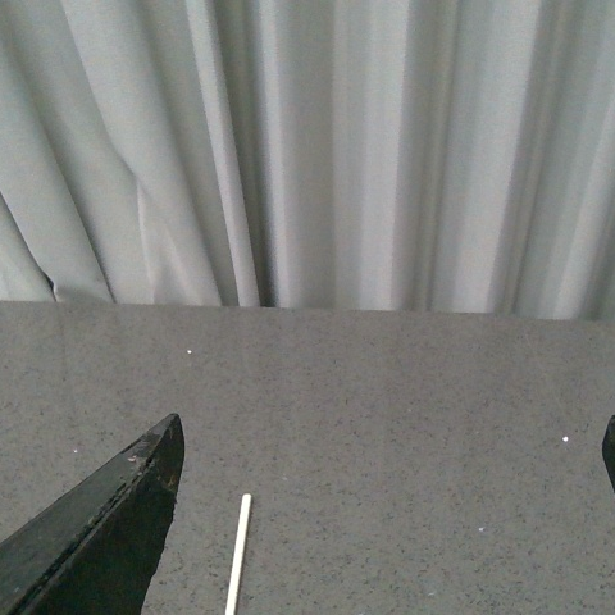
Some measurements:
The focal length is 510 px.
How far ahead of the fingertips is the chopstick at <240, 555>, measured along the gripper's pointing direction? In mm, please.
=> 167 mm
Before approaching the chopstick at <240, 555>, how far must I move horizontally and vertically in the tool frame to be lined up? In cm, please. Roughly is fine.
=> 9 cm left, 28 cm down
